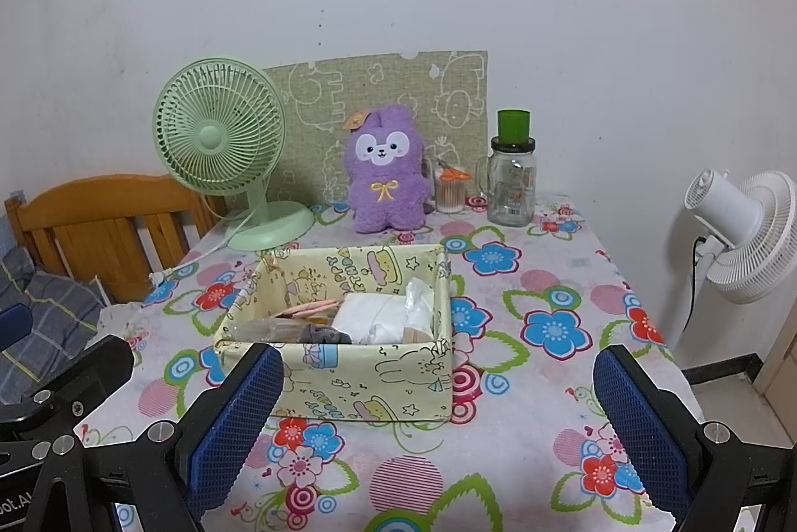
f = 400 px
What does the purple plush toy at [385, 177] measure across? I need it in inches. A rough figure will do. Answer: roughly 5 in
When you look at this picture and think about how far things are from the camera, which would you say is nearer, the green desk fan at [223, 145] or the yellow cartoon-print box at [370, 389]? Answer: the yellow cartoon-print box
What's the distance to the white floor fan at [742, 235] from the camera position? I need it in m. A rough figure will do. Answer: roughly 0.59 m
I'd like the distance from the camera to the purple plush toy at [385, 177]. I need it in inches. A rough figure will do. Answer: roughly 25 in
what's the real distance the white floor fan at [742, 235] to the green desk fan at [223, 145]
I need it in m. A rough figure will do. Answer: roughly 0.90 m
